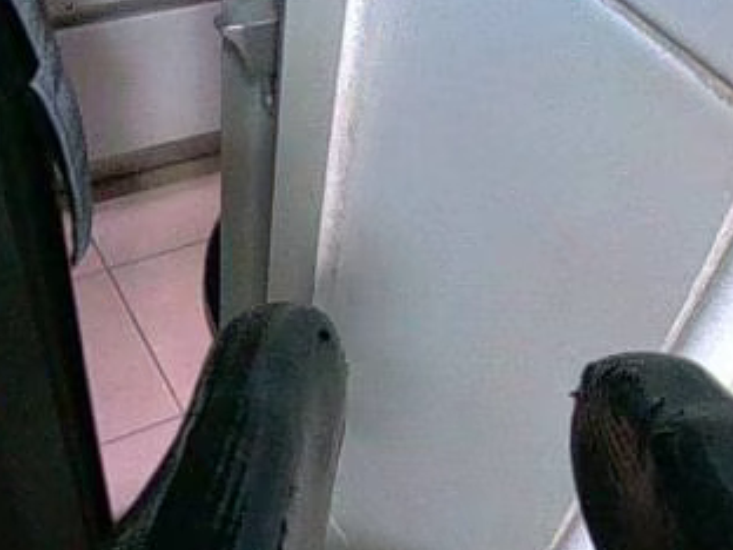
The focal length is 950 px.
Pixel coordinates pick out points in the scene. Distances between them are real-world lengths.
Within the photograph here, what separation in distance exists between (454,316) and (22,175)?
0.562ft

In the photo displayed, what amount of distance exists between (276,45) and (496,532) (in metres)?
0.157

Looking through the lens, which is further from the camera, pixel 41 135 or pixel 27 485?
pixel 27 485

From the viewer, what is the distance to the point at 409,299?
0.282m

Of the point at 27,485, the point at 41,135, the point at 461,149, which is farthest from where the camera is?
the point at 27,485

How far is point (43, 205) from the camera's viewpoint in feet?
1.184

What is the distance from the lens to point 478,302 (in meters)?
0.253

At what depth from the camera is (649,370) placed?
91 millimetres

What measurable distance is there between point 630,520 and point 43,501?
44.0cm

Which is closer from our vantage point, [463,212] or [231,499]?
[231,499]

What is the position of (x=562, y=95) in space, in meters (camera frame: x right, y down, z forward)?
(0.042, -0.038, 0.204)

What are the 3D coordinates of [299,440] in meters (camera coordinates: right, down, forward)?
(-0.005, 0.013, 0.074)

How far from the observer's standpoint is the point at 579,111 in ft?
0.659

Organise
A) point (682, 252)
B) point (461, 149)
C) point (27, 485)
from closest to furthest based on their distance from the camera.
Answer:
point (682, 252)
point (461, 149)
point (27, 485)

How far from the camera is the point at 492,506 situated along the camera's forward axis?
0.900ft

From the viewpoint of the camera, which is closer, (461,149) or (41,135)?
(461,149)

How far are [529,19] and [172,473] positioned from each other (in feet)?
0.525

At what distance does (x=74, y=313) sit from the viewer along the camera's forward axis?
1.383 ft

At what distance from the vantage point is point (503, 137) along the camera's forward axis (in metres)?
0.224

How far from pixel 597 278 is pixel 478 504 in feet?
0.321

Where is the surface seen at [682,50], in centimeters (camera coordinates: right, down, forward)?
(5.8, -4.1, 17.3)

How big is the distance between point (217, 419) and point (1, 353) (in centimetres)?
34.0

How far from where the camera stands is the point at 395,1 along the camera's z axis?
24.2 cm
